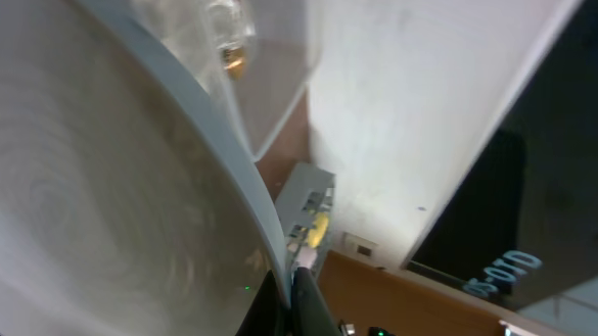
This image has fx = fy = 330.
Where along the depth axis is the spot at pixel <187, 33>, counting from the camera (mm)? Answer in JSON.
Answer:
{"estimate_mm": 284}
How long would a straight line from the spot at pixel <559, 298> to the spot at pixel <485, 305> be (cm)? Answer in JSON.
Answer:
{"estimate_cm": 26.3}
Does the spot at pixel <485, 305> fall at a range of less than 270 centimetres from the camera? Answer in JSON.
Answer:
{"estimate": true}
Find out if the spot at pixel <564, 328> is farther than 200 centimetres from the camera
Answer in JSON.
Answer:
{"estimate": false}
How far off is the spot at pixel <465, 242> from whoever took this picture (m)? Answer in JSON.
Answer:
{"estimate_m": 0.936}
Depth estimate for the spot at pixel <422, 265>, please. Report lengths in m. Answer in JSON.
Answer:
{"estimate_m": 1.150}
